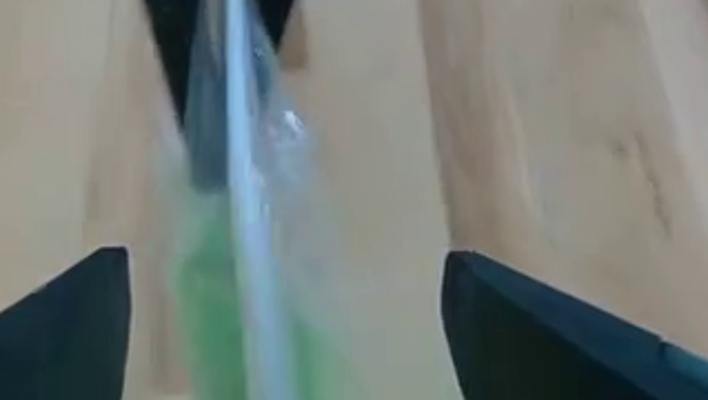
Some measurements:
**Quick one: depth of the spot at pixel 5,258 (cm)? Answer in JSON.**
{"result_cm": 25.5}

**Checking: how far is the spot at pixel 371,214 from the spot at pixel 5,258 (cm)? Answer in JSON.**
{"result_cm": 13.9}

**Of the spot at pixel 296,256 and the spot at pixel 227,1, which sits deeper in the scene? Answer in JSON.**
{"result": "spot at pixel 296,256"}

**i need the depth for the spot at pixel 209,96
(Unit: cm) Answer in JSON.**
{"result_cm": 14.2}

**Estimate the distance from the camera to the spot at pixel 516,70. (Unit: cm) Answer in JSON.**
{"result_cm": 29.6}

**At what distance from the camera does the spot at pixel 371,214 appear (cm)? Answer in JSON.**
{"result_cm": 27.1}

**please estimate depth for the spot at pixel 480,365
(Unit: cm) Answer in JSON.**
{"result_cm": 9.6}

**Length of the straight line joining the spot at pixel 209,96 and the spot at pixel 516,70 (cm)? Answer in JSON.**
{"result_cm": 18.2}

